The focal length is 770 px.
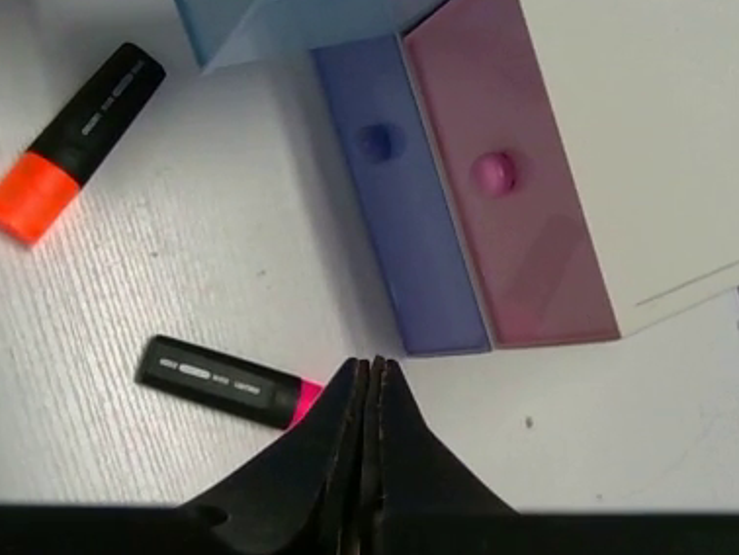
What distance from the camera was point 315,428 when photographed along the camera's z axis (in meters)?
0.11

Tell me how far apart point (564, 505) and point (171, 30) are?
1.147 feet

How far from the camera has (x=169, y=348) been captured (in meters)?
0.35

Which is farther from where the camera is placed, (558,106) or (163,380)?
(163,380)

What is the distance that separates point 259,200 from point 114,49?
3.87 inches

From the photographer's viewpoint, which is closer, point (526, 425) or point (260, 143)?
point (260, 143)

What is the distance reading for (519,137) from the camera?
1.019 ft

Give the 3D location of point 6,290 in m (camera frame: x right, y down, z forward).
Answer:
(-0.156, 0.006, 0.335)

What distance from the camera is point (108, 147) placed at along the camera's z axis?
13.95 inches

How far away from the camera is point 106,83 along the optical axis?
35.5cm

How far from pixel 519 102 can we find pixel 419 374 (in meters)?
0.18

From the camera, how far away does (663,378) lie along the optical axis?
52.0cm

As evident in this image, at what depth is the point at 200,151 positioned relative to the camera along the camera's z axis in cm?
38.5

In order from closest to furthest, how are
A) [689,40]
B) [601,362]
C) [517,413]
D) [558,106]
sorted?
[558,106] < [689,40] < [517,413] < [601,362]

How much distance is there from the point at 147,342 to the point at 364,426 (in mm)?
269

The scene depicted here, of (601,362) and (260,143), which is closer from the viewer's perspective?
(260,143)

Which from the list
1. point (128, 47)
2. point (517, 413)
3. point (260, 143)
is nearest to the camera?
point (128, 47)

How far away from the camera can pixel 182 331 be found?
0.37 m

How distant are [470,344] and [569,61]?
0.479 ft

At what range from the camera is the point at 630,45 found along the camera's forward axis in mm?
313

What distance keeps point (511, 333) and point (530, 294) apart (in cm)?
2.6

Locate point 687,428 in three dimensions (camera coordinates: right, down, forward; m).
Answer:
(0.223, 0.106, 0.523)

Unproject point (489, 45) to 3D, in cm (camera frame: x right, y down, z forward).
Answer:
(4.9, -9.3, 30.9)
